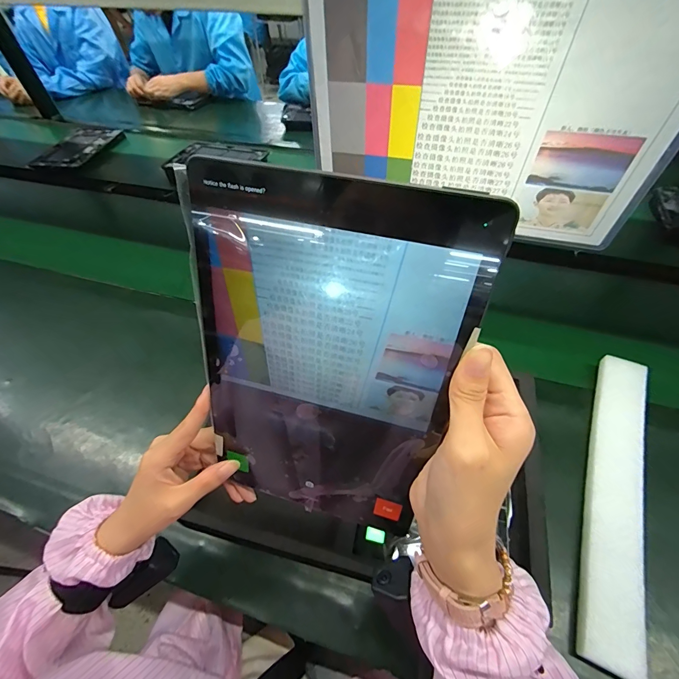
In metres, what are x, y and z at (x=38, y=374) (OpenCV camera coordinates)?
(-0.496, 0.057, 0.571)

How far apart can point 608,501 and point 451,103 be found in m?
0.48

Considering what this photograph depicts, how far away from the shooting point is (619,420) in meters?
0.47

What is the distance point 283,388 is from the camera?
236 millimetres

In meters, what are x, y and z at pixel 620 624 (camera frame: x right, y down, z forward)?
(0.283, 0.287, 0.349)

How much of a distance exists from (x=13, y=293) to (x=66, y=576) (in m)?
0.68

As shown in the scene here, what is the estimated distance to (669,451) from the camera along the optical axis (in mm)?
482

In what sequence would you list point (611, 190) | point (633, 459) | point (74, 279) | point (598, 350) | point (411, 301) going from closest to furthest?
1. point (411, 301)
2. point (611, 190)
3. point (633, 459)
4. point (598, 350)
5. point (74, 279)

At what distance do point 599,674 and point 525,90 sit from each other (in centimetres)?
54.5

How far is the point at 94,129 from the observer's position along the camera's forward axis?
1149 mm

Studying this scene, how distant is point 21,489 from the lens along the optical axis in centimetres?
46.9

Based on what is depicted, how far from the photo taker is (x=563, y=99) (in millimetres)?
274

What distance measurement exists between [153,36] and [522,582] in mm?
1946

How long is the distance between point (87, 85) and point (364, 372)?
1.88 meters

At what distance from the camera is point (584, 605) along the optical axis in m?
0.36

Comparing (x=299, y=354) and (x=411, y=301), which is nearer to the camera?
(x=411, y=301)

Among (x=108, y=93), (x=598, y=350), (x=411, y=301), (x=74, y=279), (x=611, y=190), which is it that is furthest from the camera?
(x=108, y=93)

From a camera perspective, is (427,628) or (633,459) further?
(633,459)

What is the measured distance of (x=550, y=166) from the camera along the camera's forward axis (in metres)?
0.31

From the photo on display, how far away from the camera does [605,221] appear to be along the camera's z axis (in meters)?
0.34

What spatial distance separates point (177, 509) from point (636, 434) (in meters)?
0.55

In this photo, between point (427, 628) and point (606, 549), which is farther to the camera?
point (606, 549)

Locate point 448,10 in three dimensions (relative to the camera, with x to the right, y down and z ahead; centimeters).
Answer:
(8.0, -24.1, 25.4)
